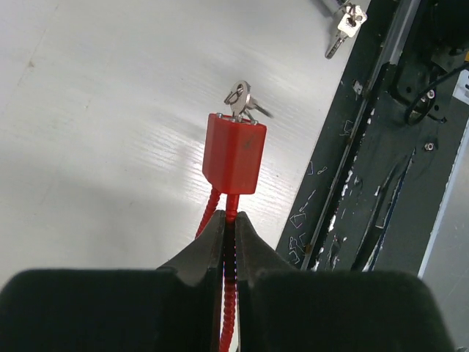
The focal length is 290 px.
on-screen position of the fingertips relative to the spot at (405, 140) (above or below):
Below
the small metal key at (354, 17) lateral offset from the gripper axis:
Right: 11.2 centimeters
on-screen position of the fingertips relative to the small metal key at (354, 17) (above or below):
Below
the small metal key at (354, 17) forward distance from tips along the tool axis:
19.7 centimeters
